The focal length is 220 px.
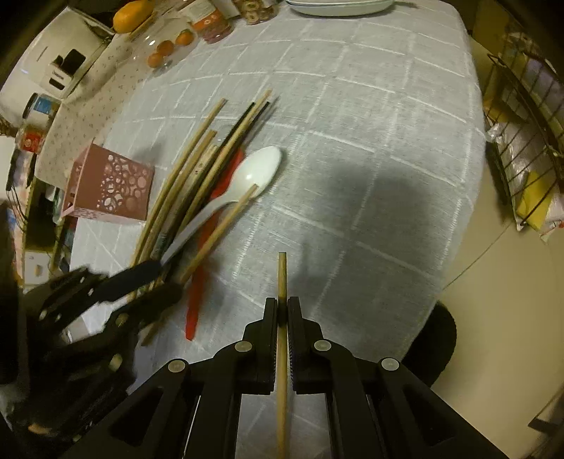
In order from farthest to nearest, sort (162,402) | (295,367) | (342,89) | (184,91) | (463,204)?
(184,91) → (342,89) → (463,204) → (295,367) → (162,402)

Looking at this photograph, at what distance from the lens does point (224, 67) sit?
24.1 cm

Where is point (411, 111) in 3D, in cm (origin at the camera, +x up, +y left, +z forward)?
(12.8, -12.0, 14.7)

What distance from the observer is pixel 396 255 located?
0.149 meters

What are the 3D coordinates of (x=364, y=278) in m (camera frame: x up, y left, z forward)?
(-0.023, -0.062, 0.156)

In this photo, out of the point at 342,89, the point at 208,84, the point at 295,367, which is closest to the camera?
the point at 295,367

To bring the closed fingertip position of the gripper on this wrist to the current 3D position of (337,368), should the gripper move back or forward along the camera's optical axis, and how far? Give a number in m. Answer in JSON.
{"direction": "back", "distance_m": 0.066}

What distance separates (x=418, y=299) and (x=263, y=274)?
0.130 m

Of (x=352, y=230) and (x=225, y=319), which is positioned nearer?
(x=352, y=230)

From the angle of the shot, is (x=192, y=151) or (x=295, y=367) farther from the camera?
(x=192, y=151)

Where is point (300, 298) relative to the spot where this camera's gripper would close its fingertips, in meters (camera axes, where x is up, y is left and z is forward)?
(-0.005, -0.013, 0.044)

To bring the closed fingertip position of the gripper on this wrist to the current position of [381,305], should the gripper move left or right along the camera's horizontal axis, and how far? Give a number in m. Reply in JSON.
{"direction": "right", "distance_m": 0.073}

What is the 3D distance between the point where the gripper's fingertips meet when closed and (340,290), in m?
0.054

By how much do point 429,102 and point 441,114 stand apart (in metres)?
0.018

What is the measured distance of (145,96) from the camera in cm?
33.5

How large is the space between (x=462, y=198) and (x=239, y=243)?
0.666ft

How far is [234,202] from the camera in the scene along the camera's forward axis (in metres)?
0.197

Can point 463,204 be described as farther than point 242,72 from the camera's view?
No

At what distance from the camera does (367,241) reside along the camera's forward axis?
158 mm

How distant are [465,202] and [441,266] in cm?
5.9

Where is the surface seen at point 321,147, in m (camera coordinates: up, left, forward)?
(0.090, -0.034, 0.178)

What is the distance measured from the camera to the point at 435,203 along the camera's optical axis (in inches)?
5.46

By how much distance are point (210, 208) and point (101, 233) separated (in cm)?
32.4

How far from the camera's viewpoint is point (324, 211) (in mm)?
172

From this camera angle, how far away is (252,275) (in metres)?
0.191

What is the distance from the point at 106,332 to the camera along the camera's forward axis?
89 mm

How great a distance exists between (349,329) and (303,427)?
116 mm
